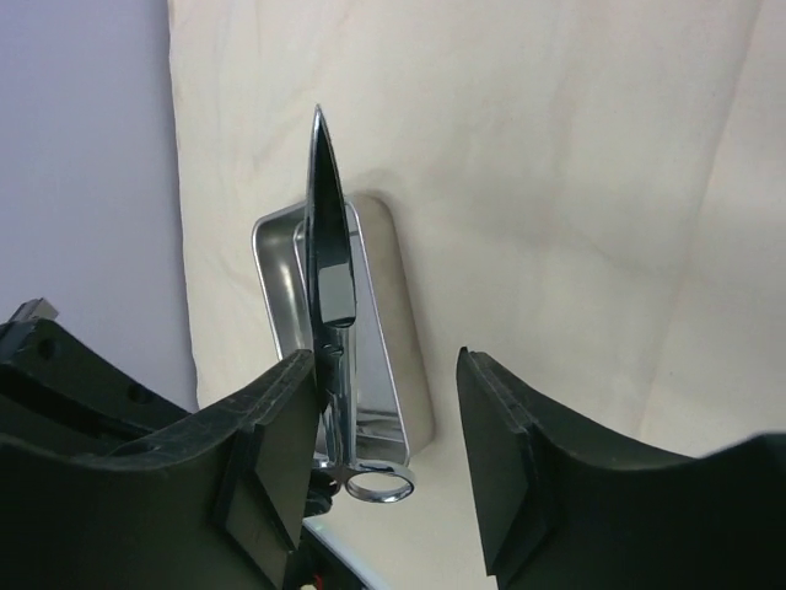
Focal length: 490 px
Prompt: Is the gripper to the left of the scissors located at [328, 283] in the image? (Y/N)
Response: N

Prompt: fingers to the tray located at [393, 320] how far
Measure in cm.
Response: around 23.7 cm

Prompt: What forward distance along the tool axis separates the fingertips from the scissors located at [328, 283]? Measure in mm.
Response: around 14 mm

